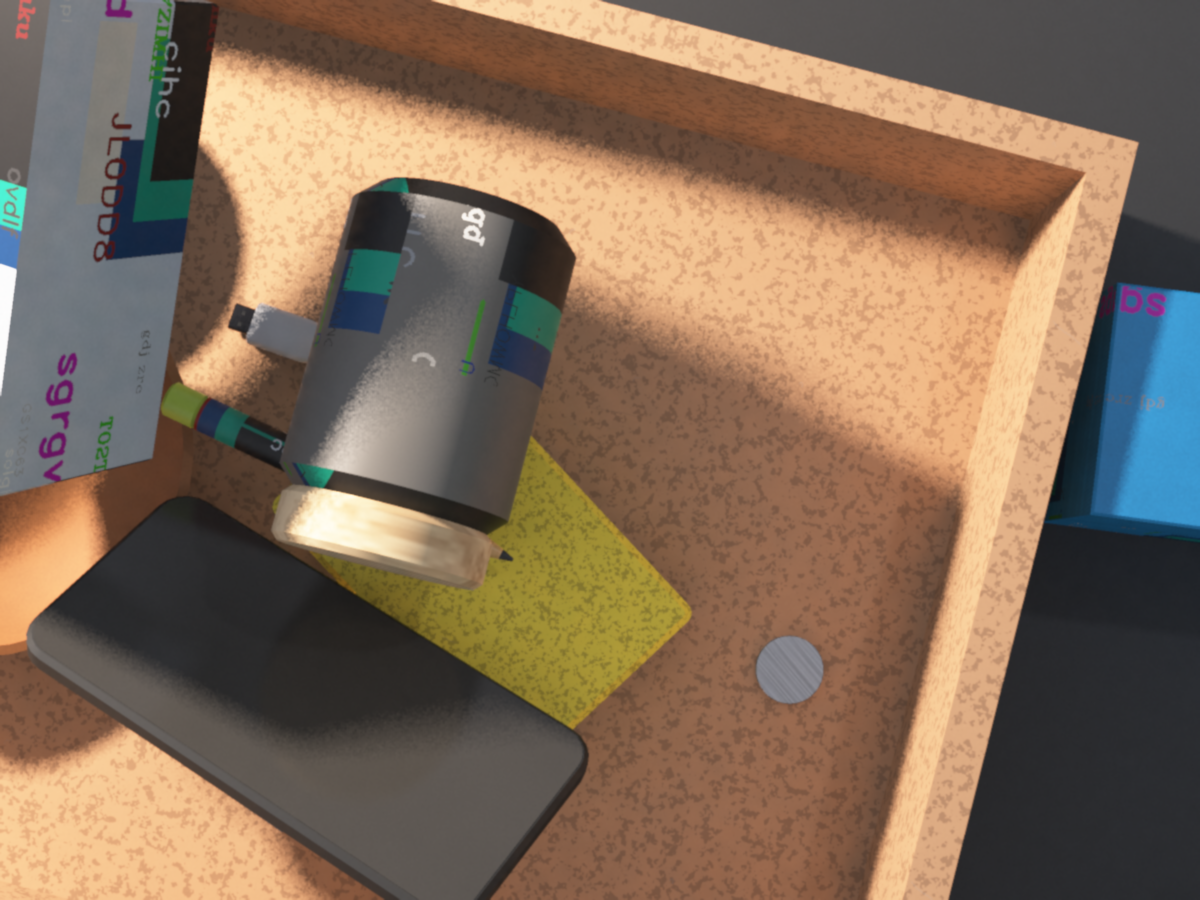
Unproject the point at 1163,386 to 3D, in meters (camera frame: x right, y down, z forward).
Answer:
(0.156, -0.018, 0.559)

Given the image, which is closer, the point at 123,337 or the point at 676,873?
the point at 123,337

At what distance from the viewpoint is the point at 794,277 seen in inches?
24.54

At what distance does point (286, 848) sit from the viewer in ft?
2.006

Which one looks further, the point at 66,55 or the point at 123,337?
the point at 123,337

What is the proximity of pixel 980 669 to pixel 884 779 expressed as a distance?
8.2cm

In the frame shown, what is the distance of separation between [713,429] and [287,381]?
13.2 cm

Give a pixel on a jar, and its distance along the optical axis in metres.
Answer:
(423, 380), 0.515 metres

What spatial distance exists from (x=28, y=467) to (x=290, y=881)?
0.173m

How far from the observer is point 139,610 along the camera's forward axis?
1.841 ft

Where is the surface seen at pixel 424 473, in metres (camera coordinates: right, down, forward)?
(-0.045, 0.006, 0.514)

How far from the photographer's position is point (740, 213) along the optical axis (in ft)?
2.050

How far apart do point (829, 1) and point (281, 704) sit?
276 mm

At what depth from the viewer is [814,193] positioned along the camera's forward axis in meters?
0.625

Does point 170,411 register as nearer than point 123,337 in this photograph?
No

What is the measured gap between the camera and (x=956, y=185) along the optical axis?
60.6cm

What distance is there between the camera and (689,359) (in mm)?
622

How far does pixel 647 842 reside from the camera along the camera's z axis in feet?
2.007

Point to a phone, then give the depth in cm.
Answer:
(310,705), 55.0 cm
